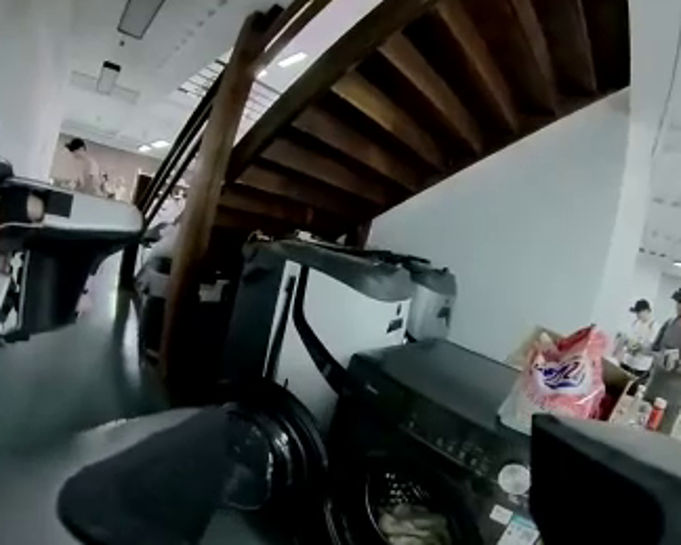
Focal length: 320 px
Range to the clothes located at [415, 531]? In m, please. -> 0.78 m
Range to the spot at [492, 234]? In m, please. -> 1.90 m
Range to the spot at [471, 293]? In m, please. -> 1.97 m
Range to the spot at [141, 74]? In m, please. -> 3.26 m
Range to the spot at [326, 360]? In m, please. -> 1.09 m
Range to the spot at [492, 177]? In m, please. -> 1.91 m
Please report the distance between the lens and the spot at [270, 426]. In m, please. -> 0.81 m
